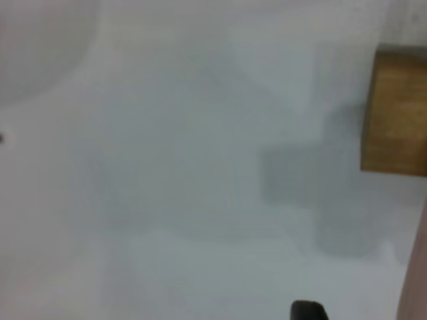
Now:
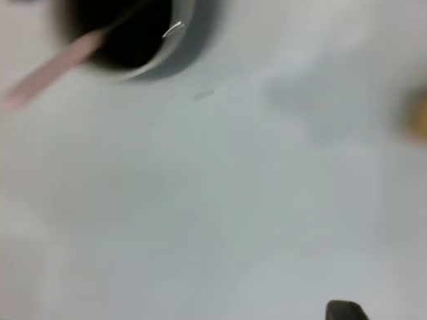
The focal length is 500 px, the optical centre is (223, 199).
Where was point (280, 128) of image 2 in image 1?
[159, 165]
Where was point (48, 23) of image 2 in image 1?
out of view
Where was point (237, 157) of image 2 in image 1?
[105, 223]
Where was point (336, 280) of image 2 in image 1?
out of view
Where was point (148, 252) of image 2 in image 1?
out of view
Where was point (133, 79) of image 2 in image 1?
out of view
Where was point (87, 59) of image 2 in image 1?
out of view
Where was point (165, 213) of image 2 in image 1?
out of view
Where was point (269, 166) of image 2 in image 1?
[160, 232]
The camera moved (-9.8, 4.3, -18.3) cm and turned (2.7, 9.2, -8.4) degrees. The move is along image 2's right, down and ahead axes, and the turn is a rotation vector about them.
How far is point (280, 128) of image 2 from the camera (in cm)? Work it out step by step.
Match in image 1: (159, 165)
Lens distortion: small
With the camera's turn undone = (159, 165) rotated by (-2.7, -9.2, 8.4) degrees = (80, 173)
Parallax in x = 80 - 280 = -200 px
Pixels from centre = 80 - 223 = -143 px
Depth = (focal length · move right - pixels from centre · move ahead) / parallax = (500 · (-9.8) - (-143) · (-18.3)) / (-200) = (-4900 - 2616.9) / (-200) = -7516.9 / (-200) = 37.6 cm
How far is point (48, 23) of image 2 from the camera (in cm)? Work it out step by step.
Match in image 1: out of view, so can't triangulate
Depth ≈ 37.3 cm
